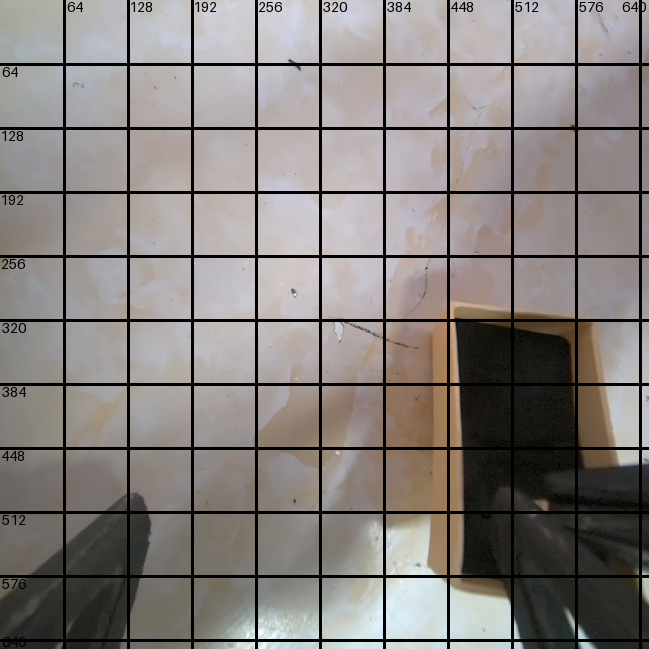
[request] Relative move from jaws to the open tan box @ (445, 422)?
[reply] Right 43 mm; up 1 mm; forward 31 mm.
